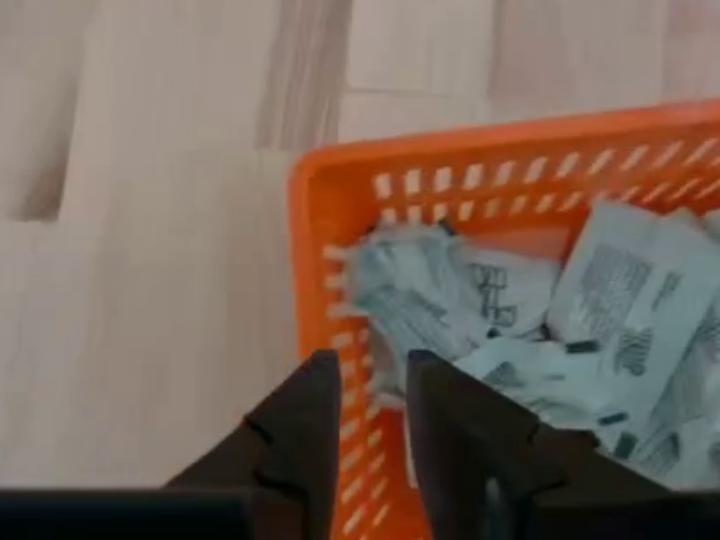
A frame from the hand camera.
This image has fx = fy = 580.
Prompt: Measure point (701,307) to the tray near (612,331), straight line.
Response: Around 0.8 inches.

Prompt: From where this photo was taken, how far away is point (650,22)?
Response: Around 6.9 inches.

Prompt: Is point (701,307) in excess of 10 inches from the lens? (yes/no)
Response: No.

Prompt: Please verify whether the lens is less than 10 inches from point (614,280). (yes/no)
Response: Yes.

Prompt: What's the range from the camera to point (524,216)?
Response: Around 6.5 inches.

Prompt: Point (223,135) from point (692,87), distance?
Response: Around 5.6 inches.

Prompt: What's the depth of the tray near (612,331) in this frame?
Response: Around 6.1 inches.

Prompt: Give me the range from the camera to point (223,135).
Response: Around 7.3 inches.

